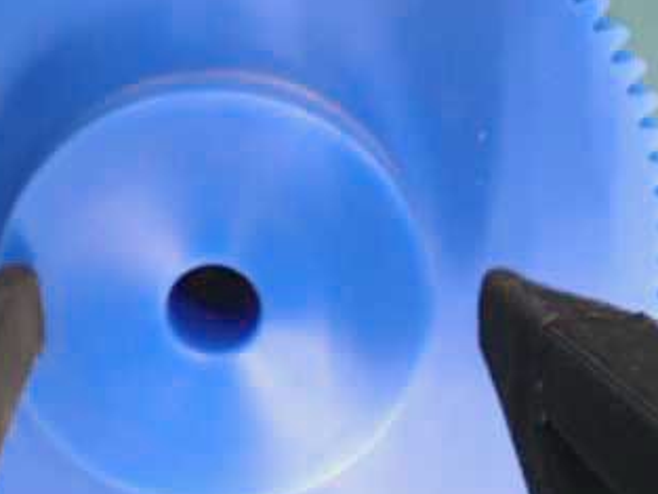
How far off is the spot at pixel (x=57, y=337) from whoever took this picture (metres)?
0.162 metres, roughly.
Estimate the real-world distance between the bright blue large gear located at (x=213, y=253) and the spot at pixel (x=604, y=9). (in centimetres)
Somewhere around 5.7 centimetres.
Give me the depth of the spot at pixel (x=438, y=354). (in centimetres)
Approximately 17.3 centimetres.
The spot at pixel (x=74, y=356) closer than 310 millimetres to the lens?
yes
